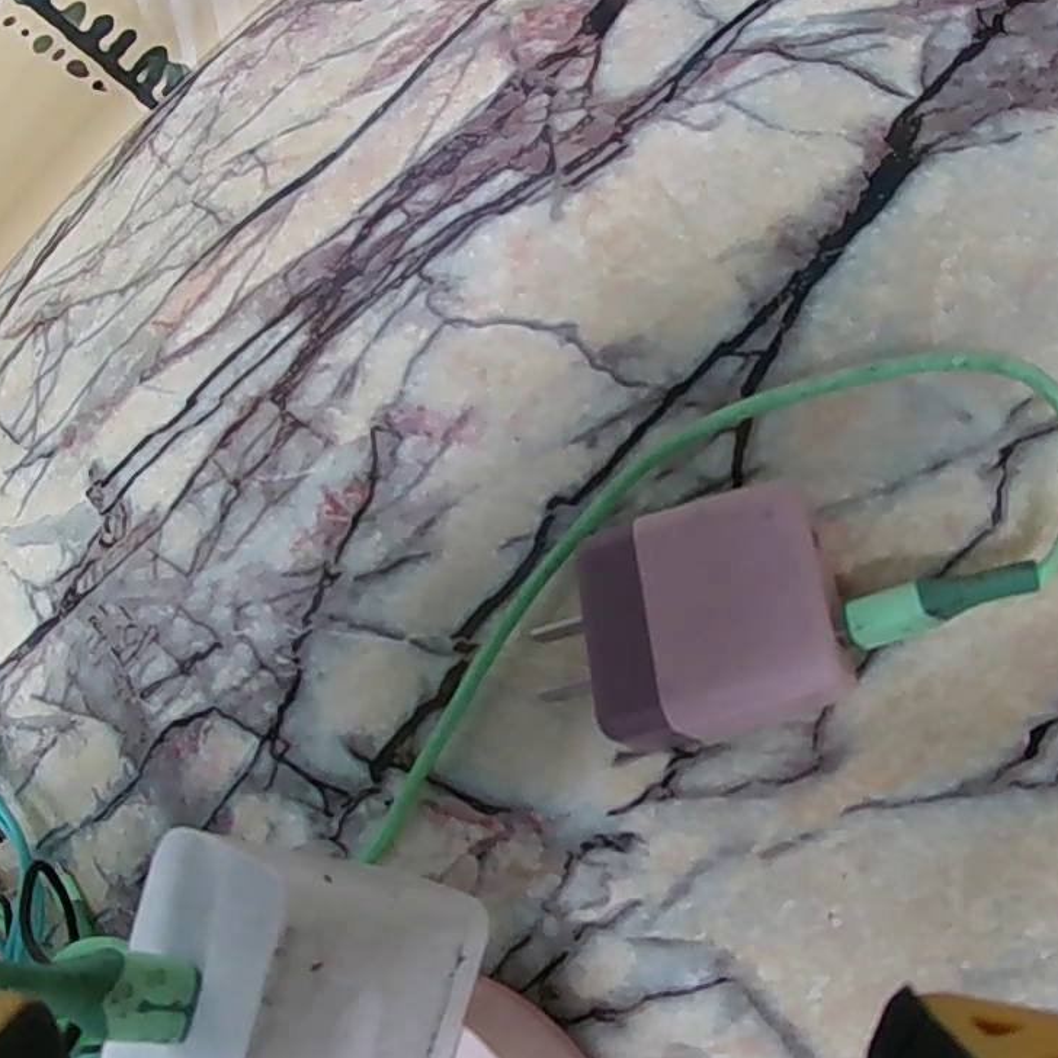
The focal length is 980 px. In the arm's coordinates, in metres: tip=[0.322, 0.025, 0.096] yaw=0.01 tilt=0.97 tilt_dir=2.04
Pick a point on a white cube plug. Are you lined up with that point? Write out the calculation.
White cube plug: pixel (295, 993)
Going straight down, the gripper lands at: (771, 920)
Offset right in the picture ≈ -0.050 m
Offset up in the picture ≈ -0.007 m
Picture right, in the arm's axes = (cos(yaw), sin(yaw)) = (cos(0.01), sin(0.01)) = (1.000, 0.010)
Picture up, in the arm's axes = (-sin(yaw), cos(yaw)) = (-0.010, 1.000)
Move = offset right × picture right + offset up × picture up = -0.050 × (1.000, 0.010) + (-0.007) × (-0.010, 1.000) = (-0.050, -0.007) m
Target = tip + move = (0.322, 0.025) + (-0.050, -0.007) = (0.272, 0.018) m
Distance to move = √((-0.050)² + (-0.007)²) = 0.050 m
Lined up (within 0.02 m)? 0.050 ≥ 0.02, so no
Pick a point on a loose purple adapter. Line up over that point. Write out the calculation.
Loose purple adapter: pixel (712, 619)
Going straight down, the gripper lands at: (771, 920)
Offset right in the picture ≈ -0.001 m
Offset up in the picture ≈ 0.055 m
Picture right, in the arm's axes = (cos(yaw), sin(yaw)) = (cos(0.01), sin(0.01)) = (1.000, 0.010)
Picture up, in the arm's axes = (-sin(yaw), cos(yaw)) = (-0.010, 1.000)
Move = offset right × picture right + offset up × picture up = -0.001 × (1.000, 0.010) + 0.055 × (-0.010, 1.000) = (-0.002, 0.055) m
Target = tip + move = (0.322, 0.025) + (-0.002, 0.055) = (0.320, 0.080) m
Distance to move = √((-0.002)² + 0.055²) = 0.055 m
Lined up before the move (within 0.02 m)? 0.055 ≥ 0.02, so no
